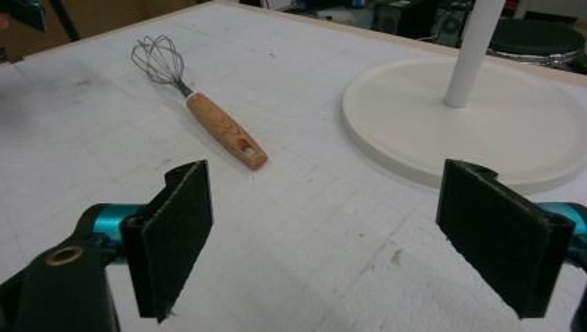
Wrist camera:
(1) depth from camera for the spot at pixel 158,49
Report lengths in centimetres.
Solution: 46.8 centimetres
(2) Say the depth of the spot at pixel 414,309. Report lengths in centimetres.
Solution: 15.5 centimetres
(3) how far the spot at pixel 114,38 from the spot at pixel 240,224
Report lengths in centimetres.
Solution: 50.5 centimetres
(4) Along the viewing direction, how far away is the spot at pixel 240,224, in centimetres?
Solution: 20.5 centimetres
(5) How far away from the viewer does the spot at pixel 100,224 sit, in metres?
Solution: 0.073 metres
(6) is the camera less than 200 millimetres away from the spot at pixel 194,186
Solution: yes
